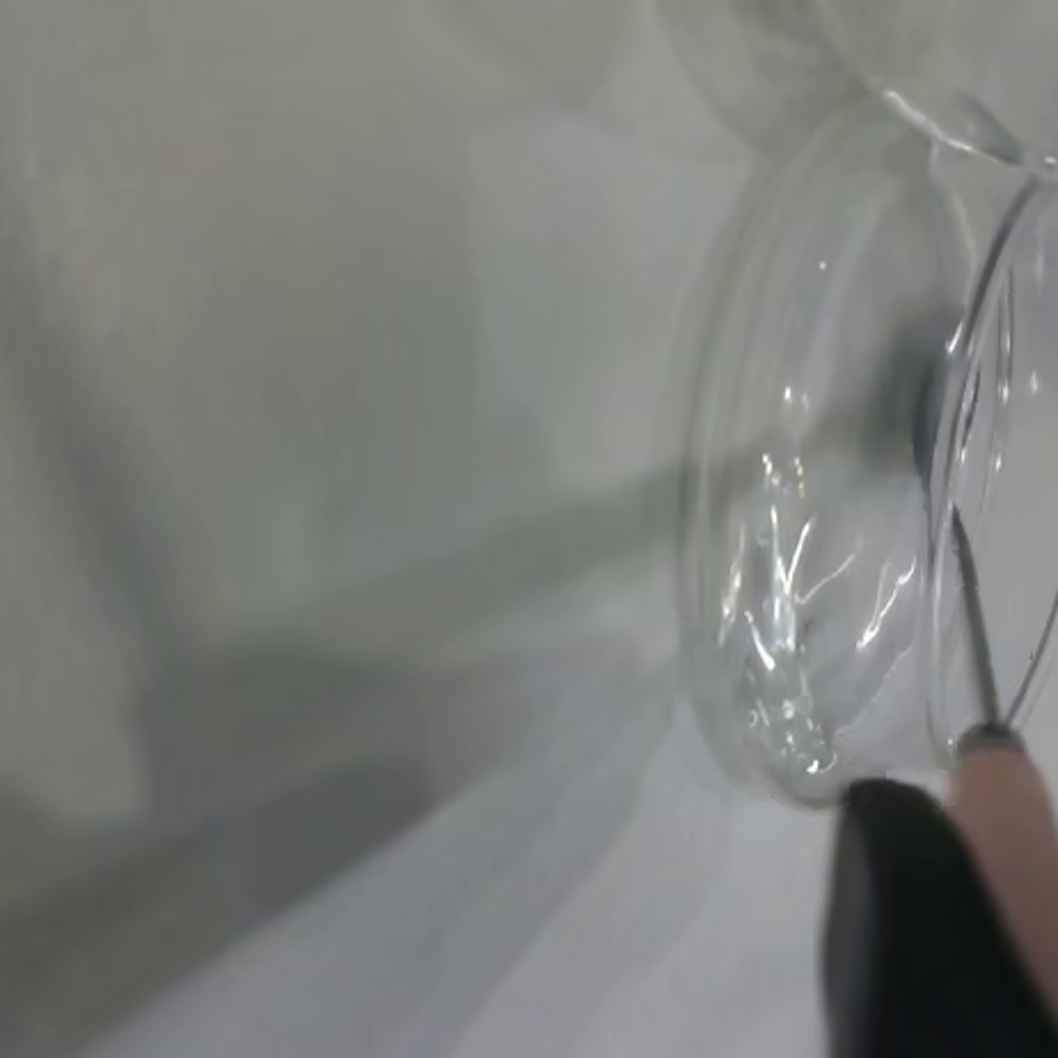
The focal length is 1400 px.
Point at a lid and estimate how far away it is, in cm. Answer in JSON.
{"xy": [903, 342], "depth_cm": 19.9}
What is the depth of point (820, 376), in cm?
17.8
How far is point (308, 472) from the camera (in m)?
0.108
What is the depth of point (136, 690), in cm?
9.8
